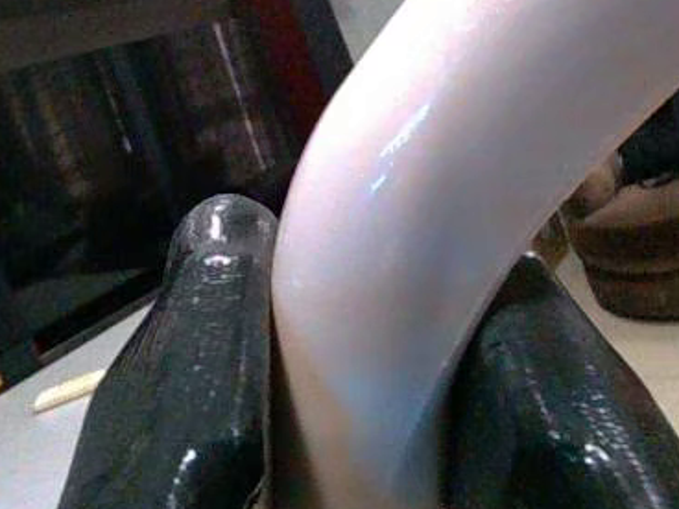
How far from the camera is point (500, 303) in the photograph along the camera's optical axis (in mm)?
71

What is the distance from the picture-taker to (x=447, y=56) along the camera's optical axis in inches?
2.48

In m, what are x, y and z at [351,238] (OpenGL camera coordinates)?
(0.001, 0.001, -0.067)

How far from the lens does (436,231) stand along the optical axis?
0.065 metres

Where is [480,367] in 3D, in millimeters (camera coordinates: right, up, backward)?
(12, -10, -68)

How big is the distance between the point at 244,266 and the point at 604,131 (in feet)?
0.120

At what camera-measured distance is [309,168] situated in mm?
73

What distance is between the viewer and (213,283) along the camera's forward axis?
7.4cm

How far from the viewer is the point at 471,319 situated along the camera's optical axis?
69mm

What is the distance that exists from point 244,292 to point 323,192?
13 mm

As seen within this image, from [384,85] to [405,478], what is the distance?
0.037m

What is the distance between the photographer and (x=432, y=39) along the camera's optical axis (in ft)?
0.210

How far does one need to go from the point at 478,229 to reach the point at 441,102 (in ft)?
0.037

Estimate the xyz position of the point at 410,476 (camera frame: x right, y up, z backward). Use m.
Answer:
(0.007, -0.021, -0.074)

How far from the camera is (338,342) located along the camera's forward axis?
0.069 m

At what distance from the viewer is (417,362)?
0.226 ft
